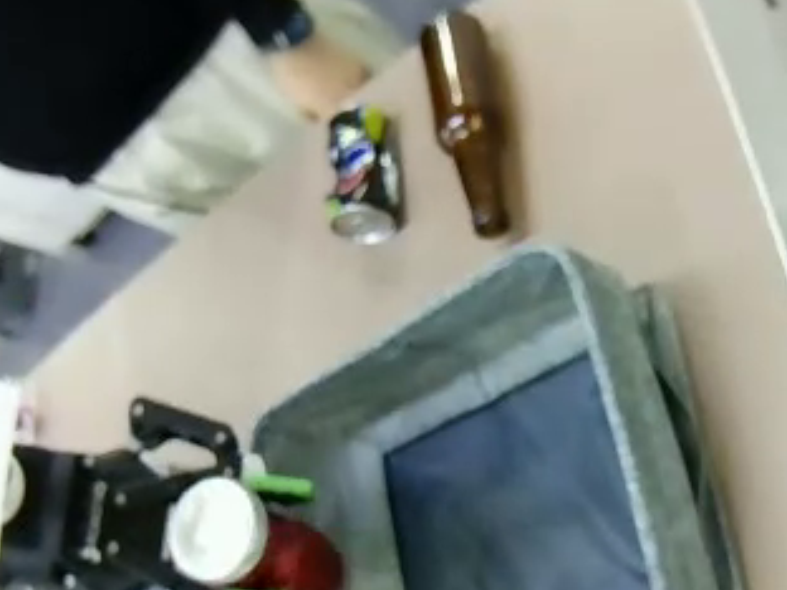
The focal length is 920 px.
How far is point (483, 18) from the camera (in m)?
0.707
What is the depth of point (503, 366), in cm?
58.7
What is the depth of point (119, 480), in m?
0.433
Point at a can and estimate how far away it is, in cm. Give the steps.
Location: (367, 200)
Edge pixels: (336, 175), (399, 175)
Size in the image = 399 − 336 = 63 px
Real size ≈ 5.0 cm
Depth = focal length × real size / size in the image = 920 × 5.0 / 63 = 73.0 cm
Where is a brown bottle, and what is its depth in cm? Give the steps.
Location: (457, 54)
Edge pixels: (436, 131), (503, 119)
Size in the image = √((503 − 436)² + (131 − 119)²) = 68 px
Real size ≈ 4.9 cm
Depth = focal length × real size / size in the image = 920 × 4.9 / 68 = 66.3 cm
